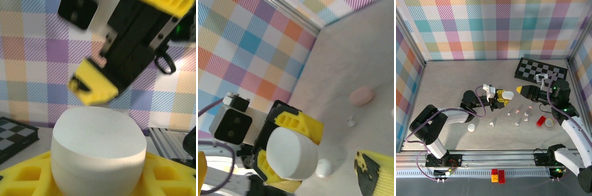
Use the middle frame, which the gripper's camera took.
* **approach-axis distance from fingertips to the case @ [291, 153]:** 1.2in
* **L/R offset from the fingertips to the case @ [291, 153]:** right by 0.4in
